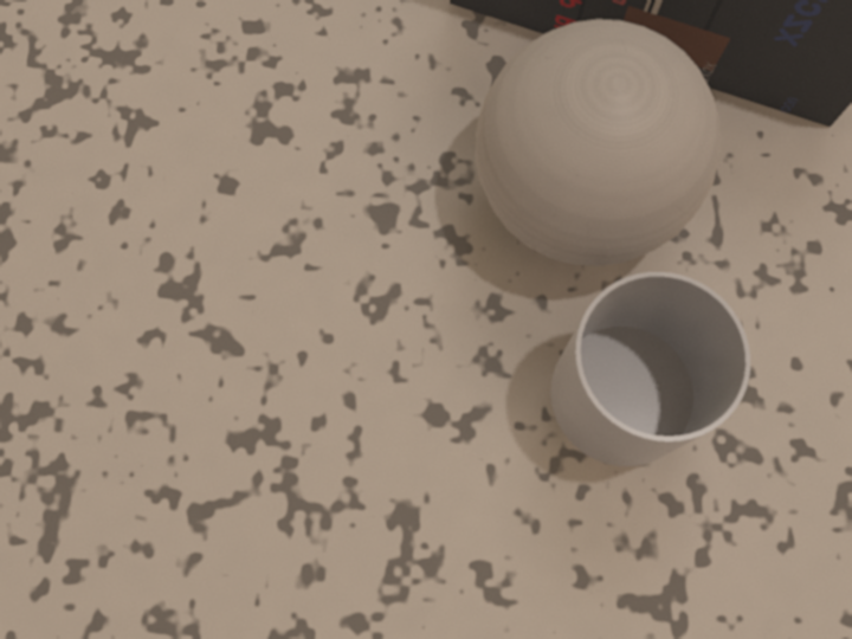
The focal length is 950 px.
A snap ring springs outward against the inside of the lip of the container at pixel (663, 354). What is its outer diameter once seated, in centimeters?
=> 4.0
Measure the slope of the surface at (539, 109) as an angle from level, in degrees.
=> 36
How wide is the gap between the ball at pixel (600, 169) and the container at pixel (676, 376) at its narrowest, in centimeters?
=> 1.0
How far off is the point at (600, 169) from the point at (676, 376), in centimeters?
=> 7.6
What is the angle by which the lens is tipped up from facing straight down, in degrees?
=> 16
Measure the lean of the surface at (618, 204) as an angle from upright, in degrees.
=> 40
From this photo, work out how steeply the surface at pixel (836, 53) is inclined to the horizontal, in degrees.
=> 90
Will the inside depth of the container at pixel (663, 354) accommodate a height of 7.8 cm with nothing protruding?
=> no
